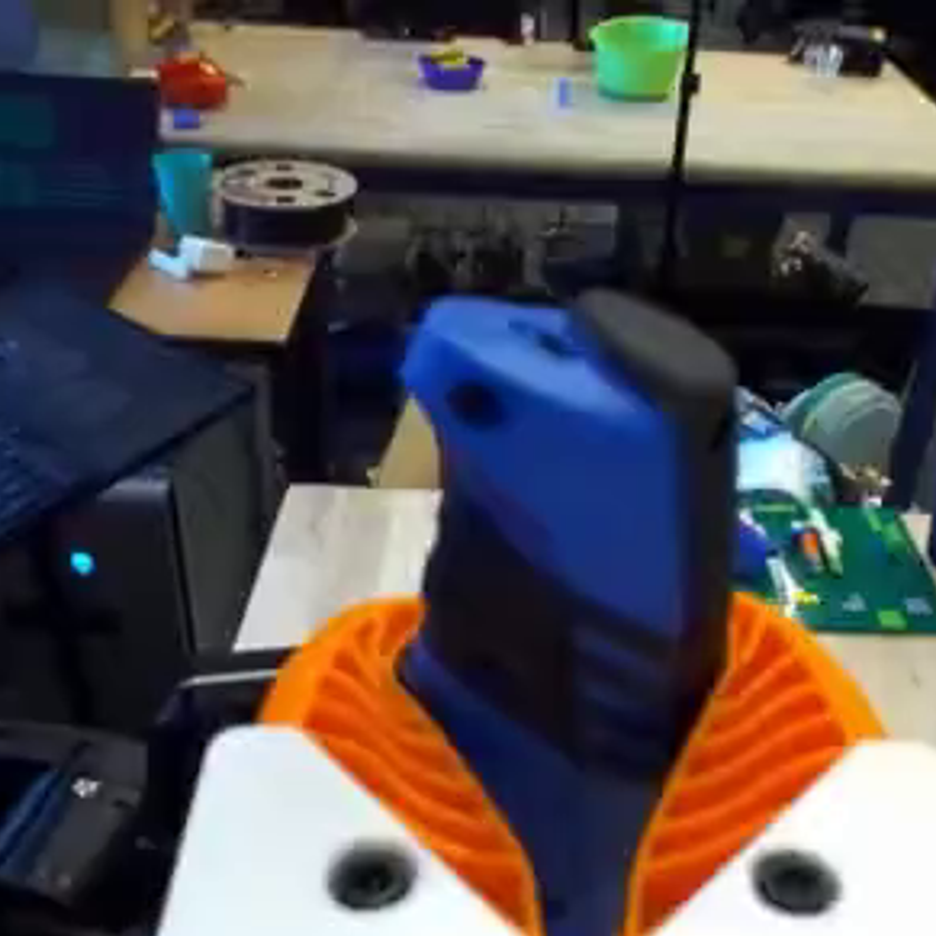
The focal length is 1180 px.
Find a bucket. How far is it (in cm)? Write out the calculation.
Position in the image: (632, 69)
Opposite edges: (596, 59), (683, 59)
Size in the image = 683 − 596 = 87 px
Actual size ≈ 17.6 cm
Depth = focal length × actual size ÷ size in the image = 1180 × 17.6 ÷ 87 = 238.7 cm
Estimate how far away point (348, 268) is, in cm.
280.0
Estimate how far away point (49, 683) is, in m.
2.014
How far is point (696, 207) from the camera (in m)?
2.164
